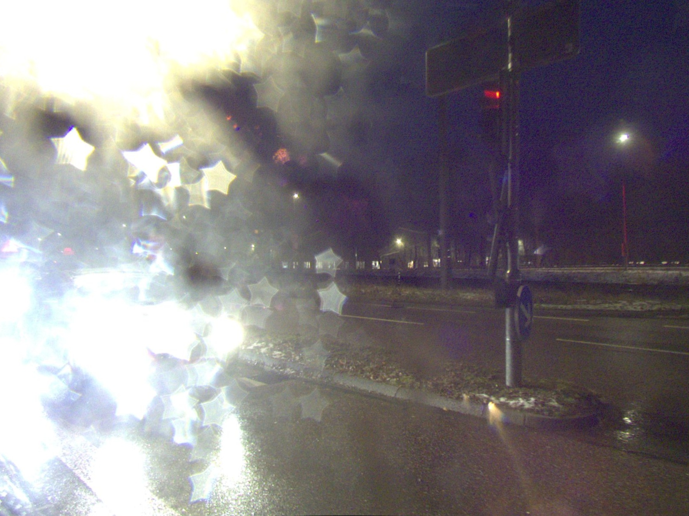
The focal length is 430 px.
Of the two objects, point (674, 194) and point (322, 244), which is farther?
point (322, 244)

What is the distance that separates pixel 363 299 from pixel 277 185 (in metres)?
65.7

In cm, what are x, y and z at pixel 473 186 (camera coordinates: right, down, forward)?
(1653, -887, 5464)

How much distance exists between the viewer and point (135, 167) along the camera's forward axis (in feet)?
38.3

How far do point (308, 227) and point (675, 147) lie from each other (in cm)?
4773

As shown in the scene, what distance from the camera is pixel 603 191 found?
4911 cm

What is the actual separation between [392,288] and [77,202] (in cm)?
4930

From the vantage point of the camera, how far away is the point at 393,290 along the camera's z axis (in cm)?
1810

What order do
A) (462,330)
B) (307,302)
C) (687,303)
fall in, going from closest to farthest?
(462,330), (687,303), (307,302)

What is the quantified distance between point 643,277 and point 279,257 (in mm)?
55867

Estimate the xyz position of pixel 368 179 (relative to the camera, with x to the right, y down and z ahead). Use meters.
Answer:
(3.78, -11.82, 66.19)

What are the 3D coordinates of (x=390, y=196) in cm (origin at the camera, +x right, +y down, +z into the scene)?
(727, -947, 6786)

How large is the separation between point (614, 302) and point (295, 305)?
10.3 meters

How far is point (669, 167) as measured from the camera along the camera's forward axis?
3866 centimetres

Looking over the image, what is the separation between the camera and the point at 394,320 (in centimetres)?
1123

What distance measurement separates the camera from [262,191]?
7475 cm

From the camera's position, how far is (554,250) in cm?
4750

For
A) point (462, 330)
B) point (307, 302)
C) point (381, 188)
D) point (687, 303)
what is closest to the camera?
point (462, 330)

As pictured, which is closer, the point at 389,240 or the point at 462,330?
the point at 462,330

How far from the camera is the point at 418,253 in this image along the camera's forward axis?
180 feet

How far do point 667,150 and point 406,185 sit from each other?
32001 millimetres

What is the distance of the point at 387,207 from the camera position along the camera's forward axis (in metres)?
61.7

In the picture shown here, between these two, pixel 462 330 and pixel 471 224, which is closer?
pixel 462 330
